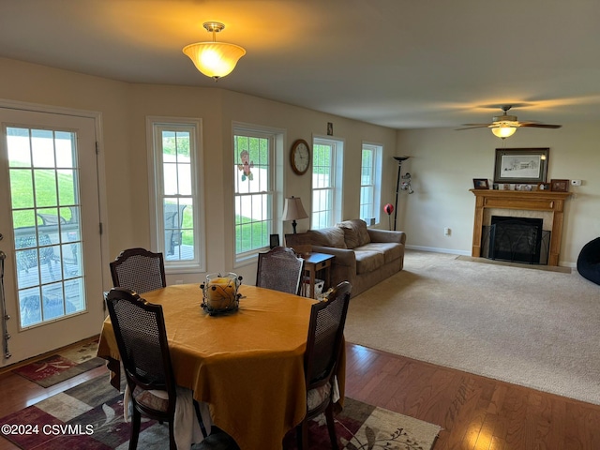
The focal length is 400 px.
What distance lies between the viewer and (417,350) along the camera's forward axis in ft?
11.9

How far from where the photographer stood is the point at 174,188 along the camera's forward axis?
4.25 metres

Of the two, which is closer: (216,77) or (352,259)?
(216,77)

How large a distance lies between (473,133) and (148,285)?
6.78 meters

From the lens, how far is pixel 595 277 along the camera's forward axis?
580cm

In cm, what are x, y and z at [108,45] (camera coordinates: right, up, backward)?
(-132, 123, -273)

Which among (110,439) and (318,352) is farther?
(110,439)

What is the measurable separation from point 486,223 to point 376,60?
557 centimetres

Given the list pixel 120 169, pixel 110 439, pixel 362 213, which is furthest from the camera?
pixel 362 213

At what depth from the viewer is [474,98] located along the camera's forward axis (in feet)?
14.9

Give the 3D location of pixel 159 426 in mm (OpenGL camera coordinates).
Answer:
(-866, -1243, -2459)

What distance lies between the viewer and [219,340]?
6.54 feet

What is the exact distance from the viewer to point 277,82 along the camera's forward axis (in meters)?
3.90

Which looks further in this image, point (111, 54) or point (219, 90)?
point (219, 90)

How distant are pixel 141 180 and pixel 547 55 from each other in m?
3.70

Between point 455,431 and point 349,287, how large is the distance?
1291mm

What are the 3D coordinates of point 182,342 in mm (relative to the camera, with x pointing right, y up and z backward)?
(-582, -582, -1968)

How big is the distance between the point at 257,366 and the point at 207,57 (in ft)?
5.28

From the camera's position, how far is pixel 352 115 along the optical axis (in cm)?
621

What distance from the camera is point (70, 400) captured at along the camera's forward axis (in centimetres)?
273

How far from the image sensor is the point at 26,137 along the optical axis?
3203mm

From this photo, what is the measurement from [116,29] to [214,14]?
0.68 meters

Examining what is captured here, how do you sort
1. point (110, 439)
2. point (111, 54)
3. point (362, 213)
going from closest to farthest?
point (110, 439) < point (111, 54) < point (362, 213)
